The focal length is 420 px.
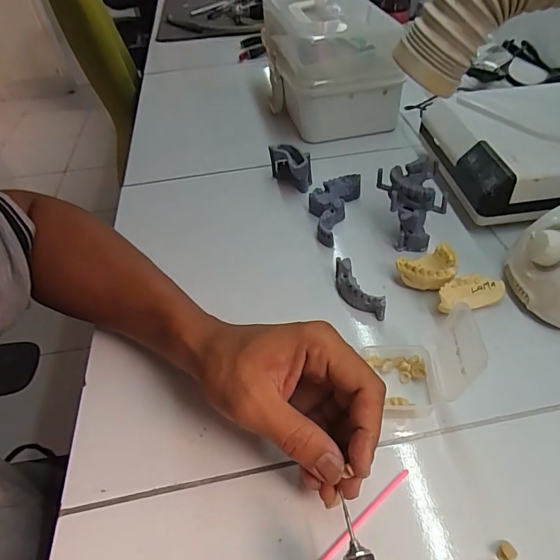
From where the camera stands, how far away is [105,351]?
365mm

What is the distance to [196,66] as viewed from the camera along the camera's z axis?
0.827 meters

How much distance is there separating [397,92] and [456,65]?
0.236 metres

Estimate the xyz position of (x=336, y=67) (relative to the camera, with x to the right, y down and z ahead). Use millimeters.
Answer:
(76, -267, 557)

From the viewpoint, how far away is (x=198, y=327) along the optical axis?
29.2cm

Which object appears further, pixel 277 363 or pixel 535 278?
pixel 535 278

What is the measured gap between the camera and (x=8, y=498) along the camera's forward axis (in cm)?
35.7

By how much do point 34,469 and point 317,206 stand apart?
0.416 metres

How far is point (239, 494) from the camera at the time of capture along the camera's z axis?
26.7cm

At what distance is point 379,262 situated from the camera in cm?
42.0

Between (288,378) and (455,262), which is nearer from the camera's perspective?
(288,378)

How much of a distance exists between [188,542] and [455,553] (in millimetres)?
164

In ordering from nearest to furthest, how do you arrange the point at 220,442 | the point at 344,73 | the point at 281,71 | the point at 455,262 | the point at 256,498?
the point at 256,498 < the point at 220,442 < the point at 455,262 < the point at 344,73 < the point at 281,71

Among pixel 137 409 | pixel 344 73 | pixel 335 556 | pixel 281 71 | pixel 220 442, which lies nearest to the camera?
pixel 335 556

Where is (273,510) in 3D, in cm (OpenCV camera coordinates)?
(-0.4, 14.9, 25.6)

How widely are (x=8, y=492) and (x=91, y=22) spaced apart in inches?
33.01

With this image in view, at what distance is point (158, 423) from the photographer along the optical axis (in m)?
0.316

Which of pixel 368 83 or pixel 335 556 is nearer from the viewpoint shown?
pixel 335 556

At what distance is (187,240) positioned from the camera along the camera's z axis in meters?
0.602

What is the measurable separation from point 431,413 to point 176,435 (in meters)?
0.189

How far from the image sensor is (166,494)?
27.4cm

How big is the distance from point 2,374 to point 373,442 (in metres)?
0.448

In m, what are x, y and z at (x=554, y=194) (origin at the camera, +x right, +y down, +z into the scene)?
(0.273, -0.083, 0.400)
